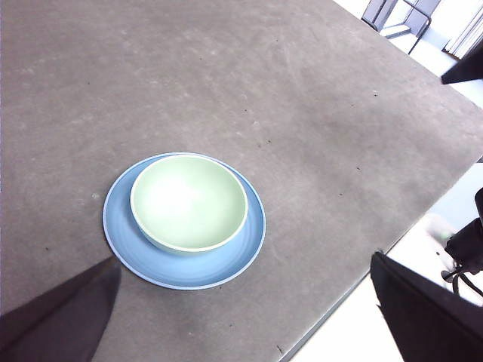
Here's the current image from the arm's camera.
**Question:** What is the projected distance from the fingertips to the blue plate at [234, 260] along the approach direction?
(A) 121 millimetres
(B) 255 millimetres
**Answer:** (B) 255 millimetres

**Question:** Looking down the gripper's axis, how far ahead of the tips is the green bowl at [189, 202]?
(A) 158 millimetres
(B) 310 millimetres
(C) 1203 millimetres
(D) 611 millimetres
**Answer:** (B) 310 millimetres

**Question:** For alignment with the blue plate at [234, 260], would you move the gripper left or right?
(A) right
(B) left
**Answer:** (B) left

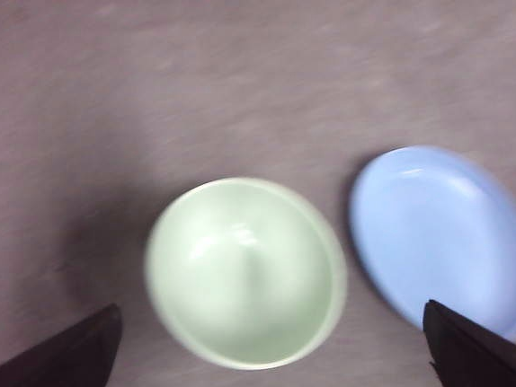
**Question:** What is the projected distance from the fingertips to the green bowl at [245, 271] along the approach direction?
(A) 54 millimetres
(B) 103 millimetres
(C) 29 millimetres
(D) 196 millimetres
**Answer:** (D) 196 millimetres

**Question:** For alignment with the green bowl at [245, 271], would you move the gripper left or right?
(A) left
(B) right
**Answer:** (A) left

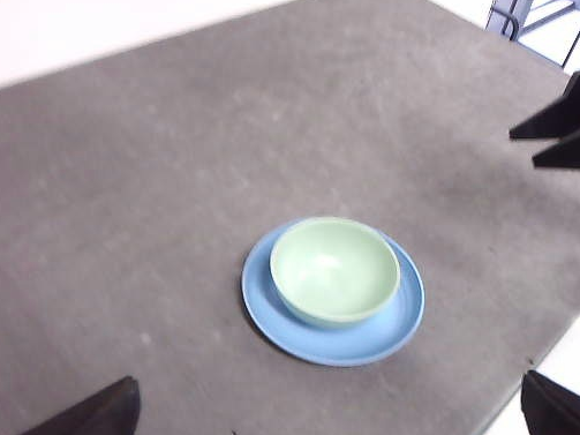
**Question:** What is the projected distance from the fingertips to the plate at [353, 342] along the approach direction?
(A) 756 millimetres
(B) 371 millimetres
(C) 1541 millimetres
**Answer:** (B) 371 millimetres

**Question:** For alignment with the plate at [353, 342], would you move the gripper left or right?
(A) left
(B) right
**Answer:** (B) right

